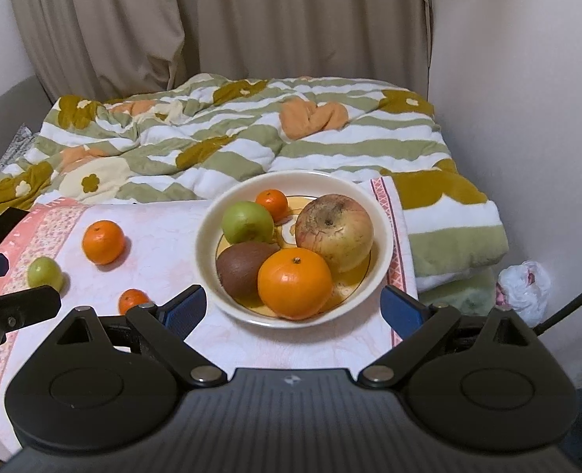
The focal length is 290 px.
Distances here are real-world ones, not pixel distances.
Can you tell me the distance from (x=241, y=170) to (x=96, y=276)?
1.464ft

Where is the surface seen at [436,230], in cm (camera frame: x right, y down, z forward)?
(23.9, -0.8, 44.3)

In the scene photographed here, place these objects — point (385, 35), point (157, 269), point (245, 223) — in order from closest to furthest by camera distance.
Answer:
point (245, 223) < point (157, 269) < point (385, 35)

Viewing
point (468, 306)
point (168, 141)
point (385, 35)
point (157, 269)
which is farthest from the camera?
point (385, 35)

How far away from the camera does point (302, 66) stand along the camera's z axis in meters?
1.23

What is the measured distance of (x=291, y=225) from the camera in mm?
331

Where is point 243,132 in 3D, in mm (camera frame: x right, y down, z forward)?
(-132, -286, 766)

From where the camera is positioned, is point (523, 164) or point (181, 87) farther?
point (181, 87)

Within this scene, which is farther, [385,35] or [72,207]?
[385,35]

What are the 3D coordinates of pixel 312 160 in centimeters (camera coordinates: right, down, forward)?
(5.7, -19.9, 74.8)

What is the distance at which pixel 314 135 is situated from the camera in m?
0.82

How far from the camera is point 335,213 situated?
0.25 metres

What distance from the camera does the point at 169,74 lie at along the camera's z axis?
119.9cm

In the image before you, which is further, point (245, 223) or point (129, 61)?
point (129, 61)

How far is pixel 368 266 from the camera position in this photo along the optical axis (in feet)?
0.92

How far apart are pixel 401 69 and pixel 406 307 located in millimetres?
1431

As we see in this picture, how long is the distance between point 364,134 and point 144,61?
1.15m

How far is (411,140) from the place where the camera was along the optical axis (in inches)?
28.65

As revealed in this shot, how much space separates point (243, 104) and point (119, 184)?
0.53 m

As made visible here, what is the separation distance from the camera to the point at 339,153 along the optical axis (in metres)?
0.75

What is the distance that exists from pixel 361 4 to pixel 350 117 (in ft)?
2.19

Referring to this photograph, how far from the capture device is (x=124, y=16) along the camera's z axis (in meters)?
0.93

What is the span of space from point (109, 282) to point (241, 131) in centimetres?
66.8
